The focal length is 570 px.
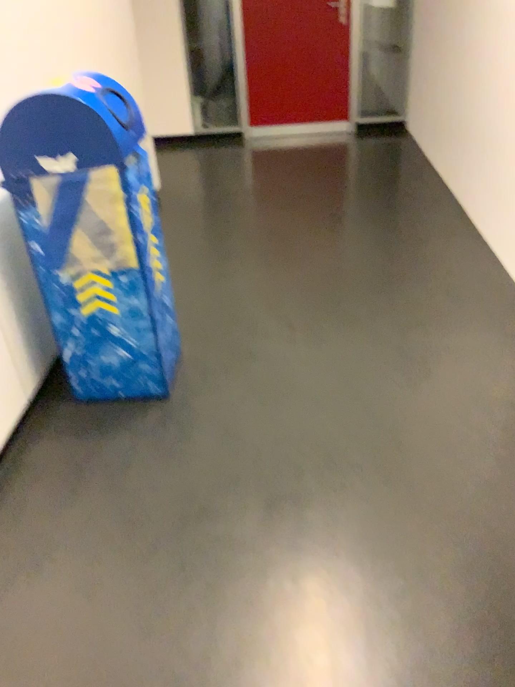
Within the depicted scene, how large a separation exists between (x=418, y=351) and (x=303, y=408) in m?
0.59

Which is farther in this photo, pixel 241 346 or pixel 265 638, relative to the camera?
pixel 241 346

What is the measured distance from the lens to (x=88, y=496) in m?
1.79

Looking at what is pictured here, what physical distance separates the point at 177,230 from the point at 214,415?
185 cm

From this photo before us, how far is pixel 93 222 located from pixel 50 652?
3.93 ft

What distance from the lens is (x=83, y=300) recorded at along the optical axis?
1960 mm

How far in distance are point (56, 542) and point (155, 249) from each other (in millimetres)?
954

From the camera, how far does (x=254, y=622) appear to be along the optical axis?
1399 mm

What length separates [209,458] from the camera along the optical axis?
1895 millimetres

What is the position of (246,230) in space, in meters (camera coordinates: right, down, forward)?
(-0.06, -0.65, 3.56)

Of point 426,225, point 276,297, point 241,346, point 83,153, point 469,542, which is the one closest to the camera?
point 469,542

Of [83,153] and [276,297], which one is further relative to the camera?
[276,297]

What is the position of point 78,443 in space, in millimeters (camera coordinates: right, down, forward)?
(-624, 373, 2002)

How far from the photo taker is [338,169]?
15.1 feet

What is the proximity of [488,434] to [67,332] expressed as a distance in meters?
1.49

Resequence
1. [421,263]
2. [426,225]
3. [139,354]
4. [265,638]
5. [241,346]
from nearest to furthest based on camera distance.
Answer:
[265,638] → [139,354] → [241,346] → [421,263] → [426,225]

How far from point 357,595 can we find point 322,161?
4023 millimetres

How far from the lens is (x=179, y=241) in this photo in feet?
11.4

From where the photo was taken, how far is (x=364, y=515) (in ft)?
5.43

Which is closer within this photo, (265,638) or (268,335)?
(265,638)

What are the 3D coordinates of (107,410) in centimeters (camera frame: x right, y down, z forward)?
(-56, 28, 214)

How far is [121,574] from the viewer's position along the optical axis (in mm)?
1542

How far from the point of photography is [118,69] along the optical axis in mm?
3320
